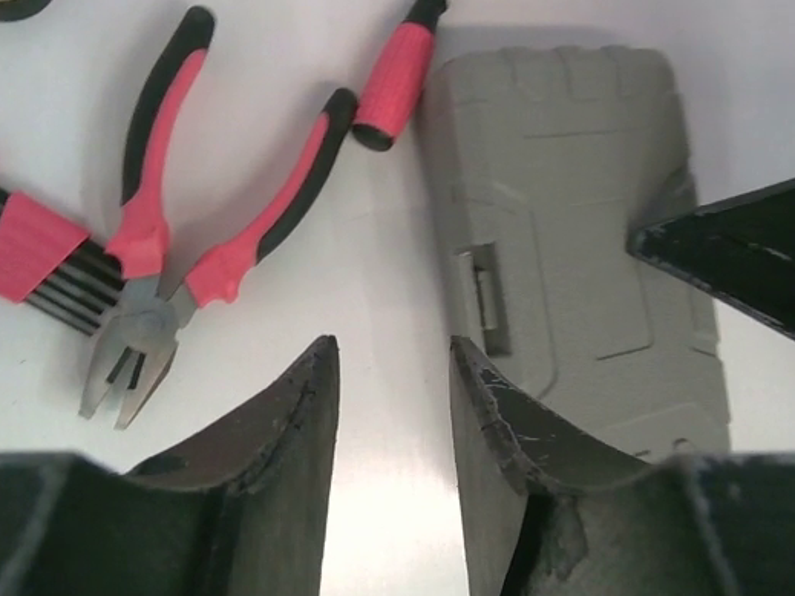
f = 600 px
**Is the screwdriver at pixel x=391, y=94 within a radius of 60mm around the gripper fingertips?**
No

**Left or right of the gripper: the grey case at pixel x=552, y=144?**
To center on the grey case at pixel x=552, y=144, the arm must translate right.

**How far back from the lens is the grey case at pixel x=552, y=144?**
The camera's distance to the grey case at pixel x=552, y=144 comes out to 243mm.

